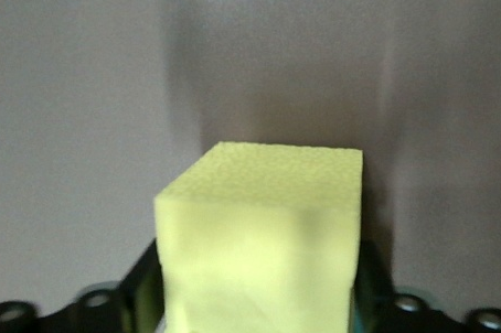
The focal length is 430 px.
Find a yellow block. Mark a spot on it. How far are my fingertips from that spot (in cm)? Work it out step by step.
Where the fingertips would meet: at (264, 272), depth ~ 16.4 cm
Yellow block: at (257, 226), depth ~ 12.3 cm
Ahead = object depth - fingertip depth = 12.3 - 16.4 = -4.1 cm
Right of the fingertips ~ 0.1 cm
Down from the fingertips ~ -2.9 cm
Distance = sqrt(ahead**2 + right**2 + down**2) = sqrt((-4.1)**2 + 0.1**2 + (-2.9)**2) = 5.0 cm
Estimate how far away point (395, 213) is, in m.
0.179
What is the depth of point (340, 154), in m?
0.167
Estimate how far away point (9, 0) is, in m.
0.172
